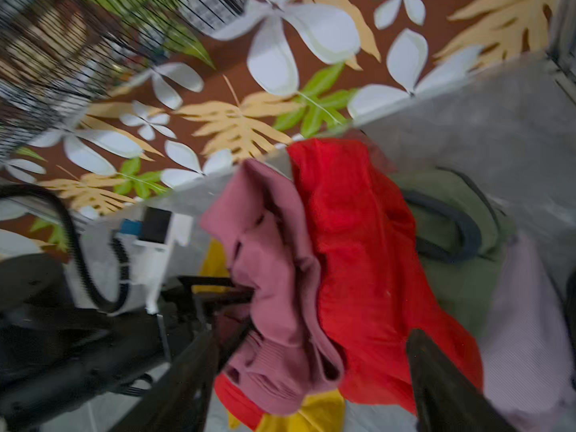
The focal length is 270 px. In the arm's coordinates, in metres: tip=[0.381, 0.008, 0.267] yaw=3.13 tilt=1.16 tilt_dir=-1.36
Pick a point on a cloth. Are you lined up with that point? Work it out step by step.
Cloth: pixel (375, 298)
Where the gripper would land if lowered vertically: (383, 373)
Error right in the image ~ 0.007 m (as if seen from straight overhead; perspective puts the point's pixel left of the landing spot)
Error up in the image ~ 0.039 m
Image right, in the arm's axes = (cos(yaw), sin(yaw)) = (cos(3.13), sin(3.13)) = (-1.000, 0.012)
Image up, in the arm's axes = (-sin(yaw), cos(yaw)) = (-0.012, -1.000)
Move = error right * image right + error up * image up = 0.007 * (-1.000, 0.012) + 0.039 * (-0.012, -1.000) = (-0.007, -0.039) m
New position = tip + move = (0.381, 0.008) + (-0.007, -0.039) = (0.374, -0.031) m
Distance to move = sqrt((-0.007)**2 + (-0.039)**2) = 0.040 m
Lined up (within 0.02 m)? 0.040 >= 0.02, so no
